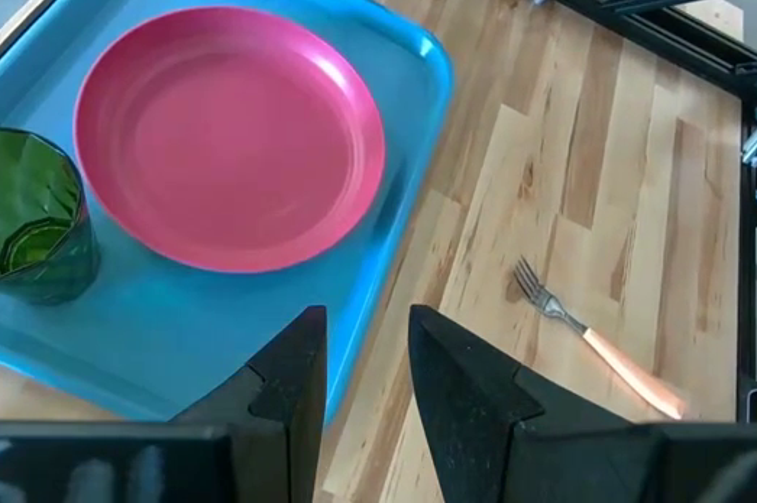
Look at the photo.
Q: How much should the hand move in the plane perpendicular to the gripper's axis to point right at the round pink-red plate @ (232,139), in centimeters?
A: left 9.7 centimetres, up 0.3 centimetres
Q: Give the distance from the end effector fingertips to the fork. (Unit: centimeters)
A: approximately 44.9 centimetres
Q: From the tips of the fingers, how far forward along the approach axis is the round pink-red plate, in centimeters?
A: approximately 32.2 centimetres
